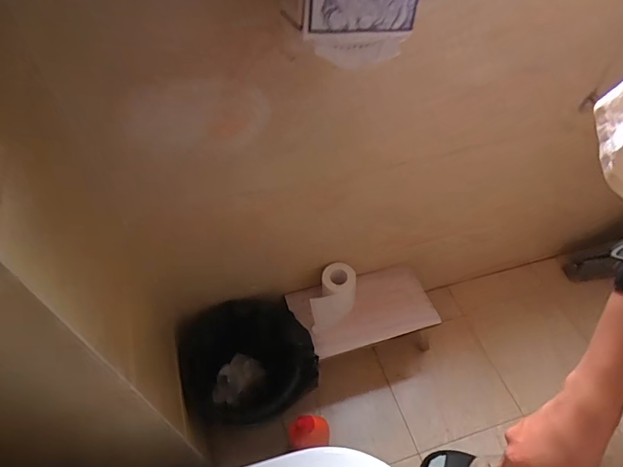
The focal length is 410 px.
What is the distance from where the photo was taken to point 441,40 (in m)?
0.607

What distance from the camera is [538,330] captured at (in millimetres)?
1314

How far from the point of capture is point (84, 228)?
69.1cm

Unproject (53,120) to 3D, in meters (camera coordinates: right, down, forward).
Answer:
(-0.352, -0.154, 0.562)

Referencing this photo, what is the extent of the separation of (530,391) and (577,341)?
0.278 meters

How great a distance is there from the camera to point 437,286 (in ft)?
4.321

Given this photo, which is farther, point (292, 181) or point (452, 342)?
point (452, 342)

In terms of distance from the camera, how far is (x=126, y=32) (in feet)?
1.632

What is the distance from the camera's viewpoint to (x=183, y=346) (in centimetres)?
91.8

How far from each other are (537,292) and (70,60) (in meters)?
1.416

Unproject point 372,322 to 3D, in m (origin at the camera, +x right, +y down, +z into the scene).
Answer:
(0.151, 0.219, 1.012)

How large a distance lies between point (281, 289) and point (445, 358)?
0.542 metres

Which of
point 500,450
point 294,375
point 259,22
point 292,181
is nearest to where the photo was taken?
point 259,22

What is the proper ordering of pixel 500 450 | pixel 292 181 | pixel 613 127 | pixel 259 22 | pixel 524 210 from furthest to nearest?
pixel 524 210
pixel 500 450
pixel 292 181
pixel 259 22
pixel 613 127

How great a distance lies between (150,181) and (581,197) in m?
1.123

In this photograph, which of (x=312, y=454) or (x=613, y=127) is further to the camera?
(x=312, y=454)

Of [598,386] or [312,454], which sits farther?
[312,454]

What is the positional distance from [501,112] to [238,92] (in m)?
0.505

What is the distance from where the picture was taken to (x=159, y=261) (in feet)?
2.656

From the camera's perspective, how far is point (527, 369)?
1.232m

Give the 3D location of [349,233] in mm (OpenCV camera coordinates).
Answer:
(89, -1, 969)

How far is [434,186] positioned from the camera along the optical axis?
0.915 m

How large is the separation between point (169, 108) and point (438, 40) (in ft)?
1.350
